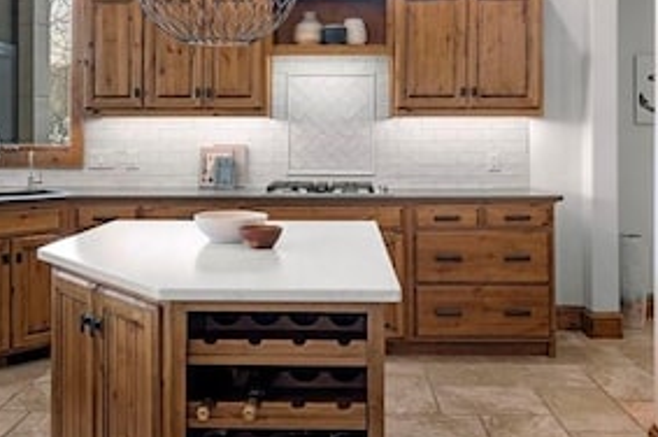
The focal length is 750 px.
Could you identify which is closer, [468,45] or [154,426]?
[154,426]

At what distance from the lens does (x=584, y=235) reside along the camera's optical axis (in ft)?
16.8

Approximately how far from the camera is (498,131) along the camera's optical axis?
5.12m

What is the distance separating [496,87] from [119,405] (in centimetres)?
338

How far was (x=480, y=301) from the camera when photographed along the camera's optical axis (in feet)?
15.3

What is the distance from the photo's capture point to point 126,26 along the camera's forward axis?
15.8 feet

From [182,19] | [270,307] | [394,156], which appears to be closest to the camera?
[270,307]

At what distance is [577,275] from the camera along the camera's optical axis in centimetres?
523

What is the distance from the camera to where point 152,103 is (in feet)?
16.1

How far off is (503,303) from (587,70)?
1.66m

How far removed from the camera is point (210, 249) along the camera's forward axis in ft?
8.34

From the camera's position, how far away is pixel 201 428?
2040mm

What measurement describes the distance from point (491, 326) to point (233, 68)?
90.2 inches

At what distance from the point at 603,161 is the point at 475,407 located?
6.52ft

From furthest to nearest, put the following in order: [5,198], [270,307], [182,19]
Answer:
[5,198]
[182,19]
[270,307]

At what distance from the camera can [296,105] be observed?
16.9 feet

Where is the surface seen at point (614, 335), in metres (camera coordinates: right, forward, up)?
(1.89, 5.12, -0.75)

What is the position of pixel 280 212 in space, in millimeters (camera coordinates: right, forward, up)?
(-294, 4561, 52)

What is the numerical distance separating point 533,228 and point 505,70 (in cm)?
102

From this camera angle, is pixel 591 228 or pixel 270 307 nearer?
pixel 270 307

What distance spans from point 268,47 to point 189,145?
0.92 m

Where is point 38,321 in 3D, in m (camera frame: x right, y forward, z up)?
(-1.71, 4.53, -0.58)
